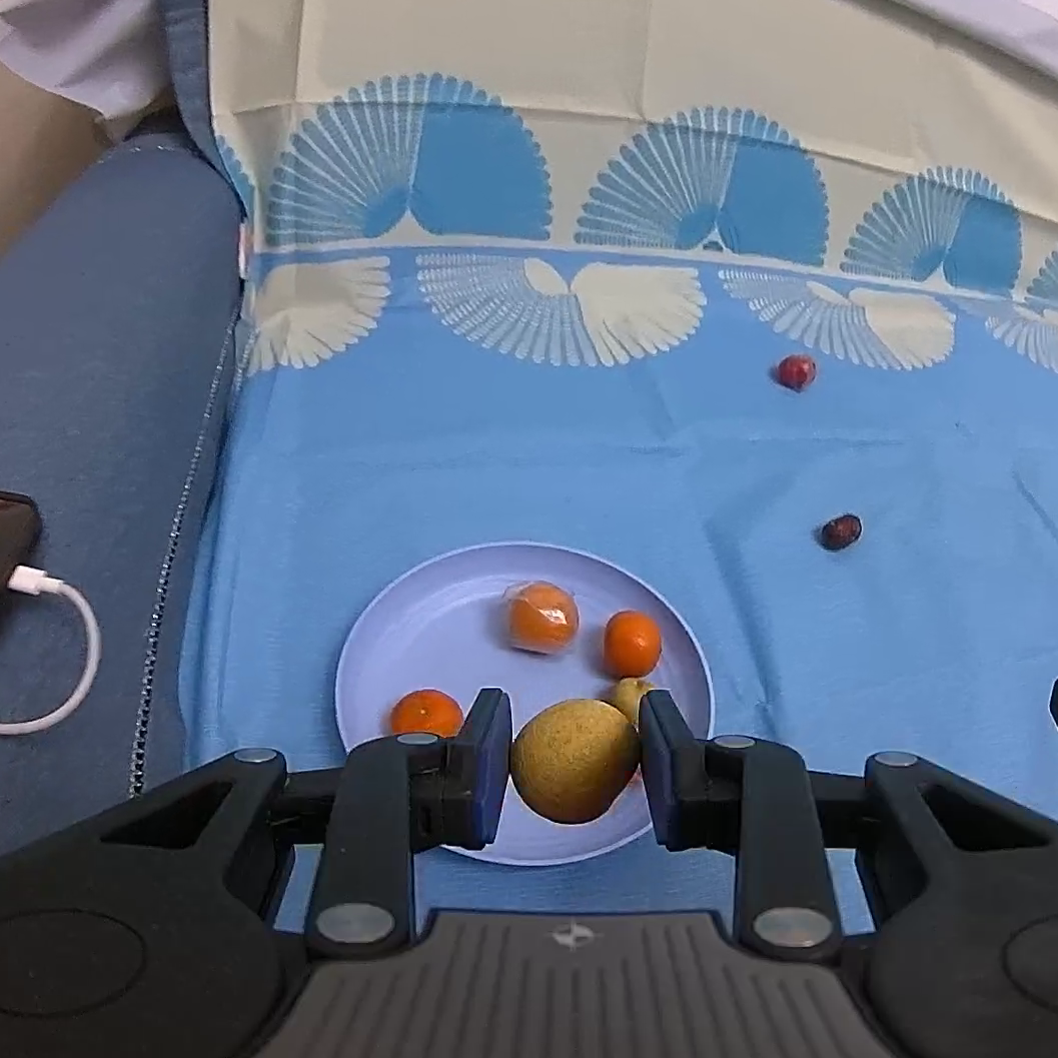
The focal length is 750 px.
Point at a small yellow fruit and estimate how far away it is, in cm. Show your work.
Pixel: (576, 755)
Opposite edges: (532, 810), (614, 707)
Span in pixels = sqrt((614 - 532)**2 + (810 - 707)**2) = 132 px
True span ~ 2.4 cm
Distance from the camera = focal length * true span / span in pixels = 750 * 2.4 / 132 = 13.6 cm
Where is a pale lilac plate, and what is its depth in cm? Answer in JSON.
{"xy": [436, 633], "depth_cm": 41.3}
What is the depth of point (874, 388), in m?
0.633
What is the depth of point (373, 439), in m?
0.530
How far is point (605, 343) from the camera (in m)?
0.633
